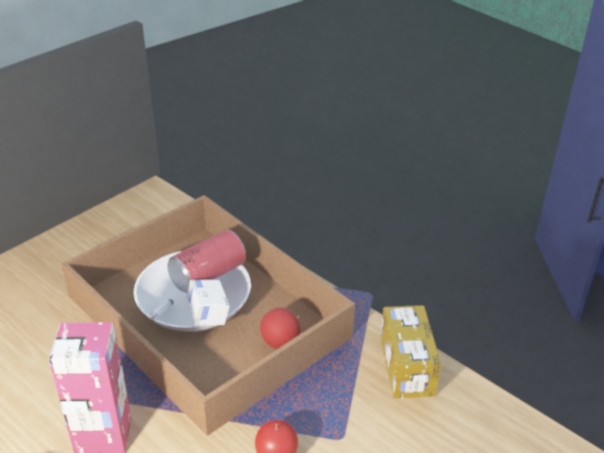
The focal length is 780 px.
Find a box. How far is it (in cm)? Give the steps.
Location: (207, 302)
Edge pixels: (207, 280), (207, 325)
Size in the image = 325 - 280 = 45 px
True size ≈ 7.2 cm
Depth = focal length × true size / size in the image = 780 × 7.2 / 45 = 124.8 cm
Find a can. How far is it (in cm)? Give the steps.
Location: (207, 260)
Edge pixels: (170, 278), (241, 243)
Size in the image = √((241 - 170)² + (278 - 243)²) = 79 px
True size ≈ 13.2 cm
Depth = focal length × true size / size in the image = 780 × 13.2 / 79 = 130.3 cm
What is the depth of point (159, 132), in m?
3.184
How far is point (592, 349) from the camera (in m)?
2.255
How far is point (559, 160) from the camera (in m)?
2.422
